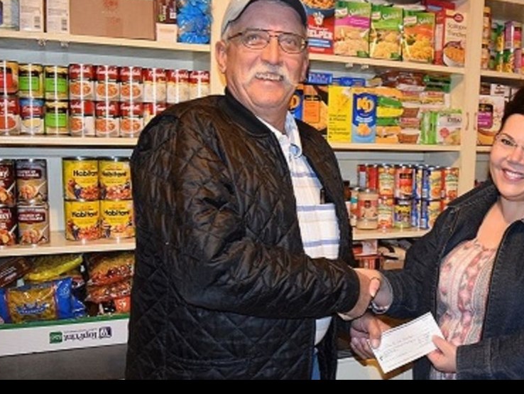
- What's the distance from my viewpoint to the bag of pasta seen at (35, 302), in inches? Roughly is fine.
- 72 inches
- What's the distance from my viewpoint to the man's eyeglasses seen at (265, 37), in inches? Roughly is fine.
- 55 inches
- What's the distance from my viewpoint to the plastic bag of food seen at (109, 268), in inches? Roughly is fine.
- 76 inches
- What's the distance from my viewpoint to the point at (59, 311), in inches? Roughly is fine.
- 73 inches
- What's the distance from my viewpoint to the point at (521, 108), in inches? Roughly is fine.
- 58 inches
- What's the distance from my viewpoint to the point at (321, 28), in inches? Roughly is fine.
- 81 inches
